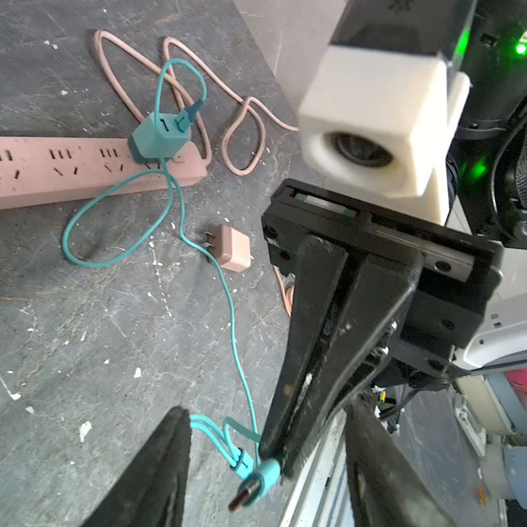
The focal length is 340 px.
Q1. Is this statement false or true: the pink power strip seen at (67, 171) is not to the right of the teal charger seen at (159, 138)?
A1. True

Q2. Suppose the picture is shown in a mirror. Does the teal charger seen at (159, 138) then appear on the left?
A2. No

